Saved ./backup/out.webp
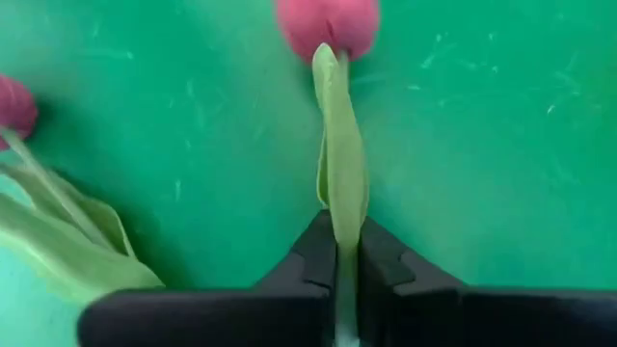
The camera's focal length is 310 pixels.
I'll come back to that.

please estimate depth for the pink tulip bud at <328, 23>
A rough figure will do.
0.10 m
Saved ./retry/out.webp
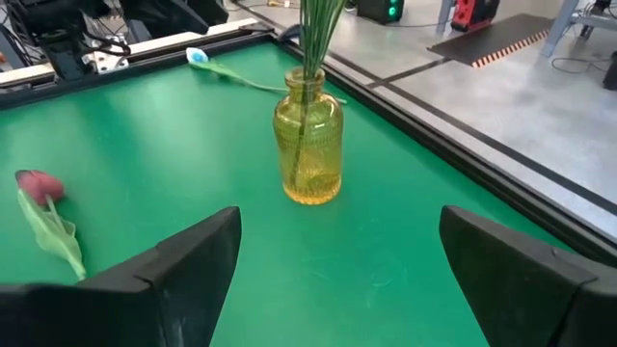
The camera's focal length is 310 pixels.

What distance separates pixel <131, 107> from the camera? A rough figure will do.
0.50 m
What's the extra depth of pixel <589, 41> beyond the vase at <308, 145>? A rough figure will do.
2.13 m
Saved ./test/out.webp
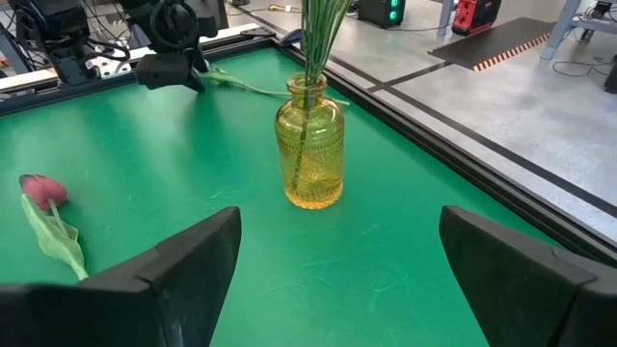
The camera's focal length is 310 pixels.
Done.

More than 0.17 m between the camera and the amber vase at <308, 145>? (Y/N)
Y
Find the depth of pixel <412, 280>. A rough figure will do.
0.26 m
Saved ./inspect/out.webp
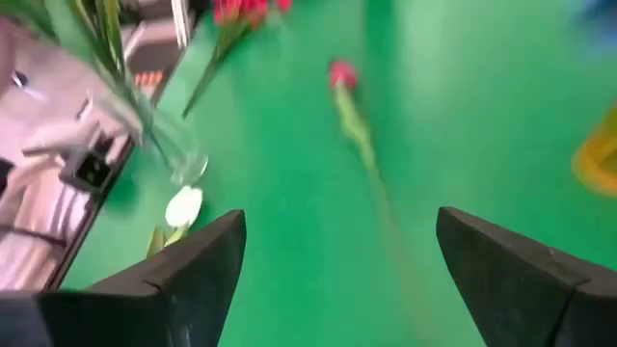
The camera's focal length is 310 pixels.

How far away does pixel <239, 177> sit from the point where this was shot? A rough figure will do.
0.39 m
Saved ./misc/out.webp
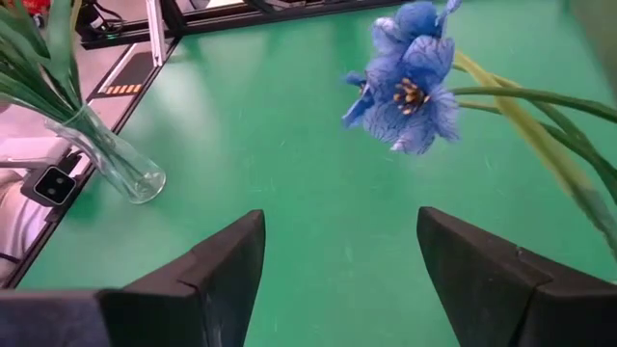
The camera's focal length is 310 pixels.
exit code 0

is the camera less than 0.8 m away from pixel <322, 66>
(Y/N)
Y
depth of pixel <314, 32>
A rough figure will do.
0.60 m
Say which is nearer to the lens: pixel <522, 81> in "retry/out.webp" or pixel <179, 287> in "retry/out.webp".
pixel <179, 287> in "retry/out.webp"
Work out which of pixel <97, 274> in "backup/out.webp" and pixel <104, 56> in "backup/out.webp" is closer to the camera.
pixel <97, 274> in "backup/out.webp"
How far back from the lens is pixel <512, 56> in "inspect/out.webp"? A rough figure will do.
0.39 m
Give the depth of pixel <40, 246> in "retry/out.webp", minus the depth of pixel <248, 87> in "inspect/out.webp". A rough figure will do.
-0.21 m
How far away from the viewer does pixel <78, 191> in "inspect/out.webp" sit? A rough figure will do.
0.40 m
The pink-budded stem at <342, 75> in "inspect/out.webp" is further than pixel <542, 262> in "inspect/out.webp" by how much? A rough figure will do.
0.33 m
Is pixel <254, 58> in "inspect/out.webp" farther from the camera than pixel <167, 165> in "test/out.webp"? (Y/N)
Y
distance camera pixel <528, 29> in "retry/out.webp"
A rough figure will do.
2.67 m
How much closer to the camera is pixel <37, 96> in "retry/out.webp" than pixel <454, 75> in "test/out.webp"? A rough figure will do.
1.64 m
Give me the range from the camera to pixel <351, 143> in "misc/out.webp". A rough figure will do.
0.41 m
